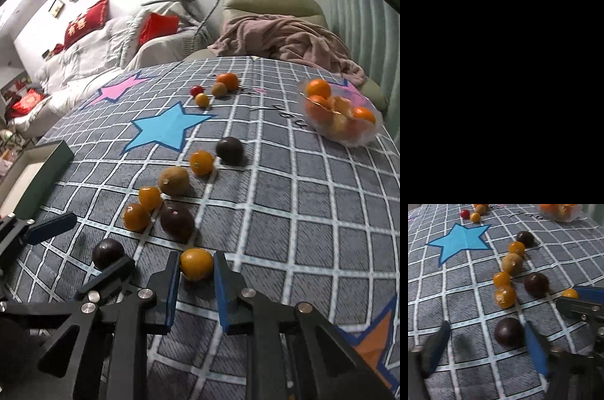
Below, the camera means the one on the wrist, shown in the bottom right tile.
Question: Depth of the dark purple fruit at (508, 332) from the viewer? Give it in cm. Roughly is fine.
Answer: 10 cm

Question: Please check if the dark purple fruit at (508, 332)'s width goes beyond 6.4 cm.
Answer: No

